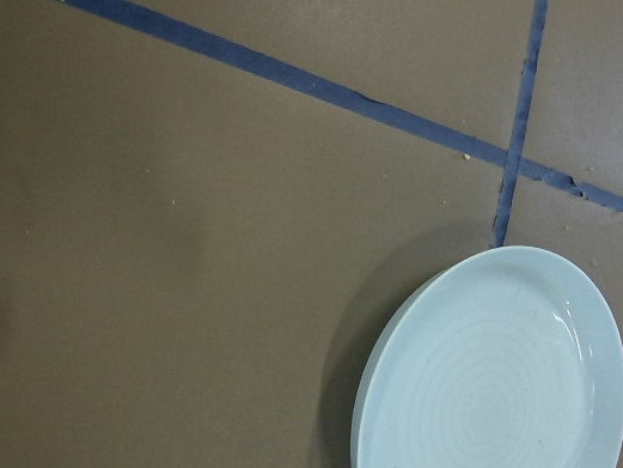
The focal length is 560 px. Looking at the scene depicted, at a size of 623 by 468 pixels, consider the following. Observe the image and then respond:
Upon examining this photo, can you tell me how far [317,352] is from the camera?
257 mm

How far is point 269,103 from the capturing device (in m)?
0.241

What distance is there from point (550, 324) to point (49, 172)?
0.272 metres

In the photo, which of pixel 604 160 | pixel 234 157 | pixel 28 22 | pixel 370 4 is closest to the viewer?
pixel 28 22

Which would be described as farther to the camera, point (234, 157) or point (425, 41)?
point (425, 41)

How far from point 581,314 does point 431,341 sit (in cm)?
10.5

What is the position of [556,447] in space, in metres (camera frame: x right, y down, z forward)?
(0.143, 0.124, 0.327)

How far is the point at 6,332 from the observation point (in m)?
0.198

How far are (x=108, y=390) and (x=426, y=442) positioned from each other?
0.159m

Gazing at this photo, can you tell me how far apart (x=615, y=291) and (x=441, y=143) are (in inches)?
6.45

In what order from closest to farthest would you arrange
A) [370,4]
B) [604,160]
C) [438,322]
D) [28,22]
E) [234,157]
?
[28,22]
[234,157]
[370,4]
[438,322]
[604,160]

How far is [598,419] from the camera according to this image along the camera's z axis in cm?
33.5

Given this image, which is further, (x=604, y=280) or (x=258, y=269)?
(x=604, y=280)

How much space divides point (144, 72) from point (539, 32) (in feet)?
0.725

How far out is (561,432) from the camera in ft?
1.080

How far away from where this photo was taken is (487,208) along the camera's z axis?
0.301 metres

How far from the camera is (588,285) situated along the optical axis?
1.025ft

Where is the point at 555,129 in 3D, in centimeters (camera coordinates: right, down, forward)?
(14.0, -6.0, 32.2)

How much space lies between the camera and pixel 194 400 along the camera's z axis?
9.10 inches

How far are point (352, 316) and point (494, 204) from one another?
0.104 m

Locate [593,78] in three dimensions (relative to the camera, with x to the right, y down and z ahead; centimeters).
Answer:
(16.8, -9.3, 33.4)

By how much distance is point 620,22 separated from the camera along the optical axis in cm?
34.3

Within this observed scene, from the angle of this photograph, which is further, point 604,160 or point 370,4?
point 604,160
